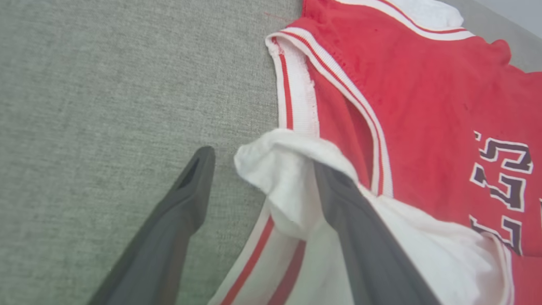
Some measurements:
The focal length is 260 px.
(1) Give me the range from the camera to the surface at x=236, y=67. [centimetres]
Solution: 14.6 centimetres
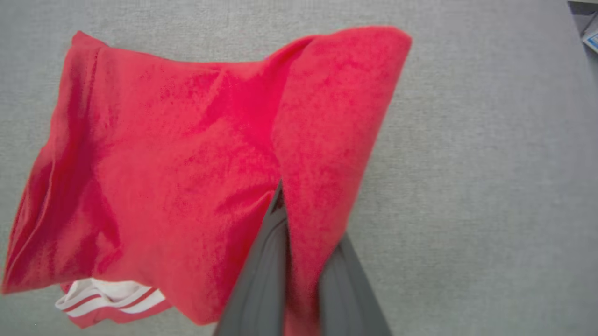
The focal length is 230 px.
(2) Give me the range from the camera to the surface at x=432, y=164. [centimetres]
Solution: 16.0 centimetres
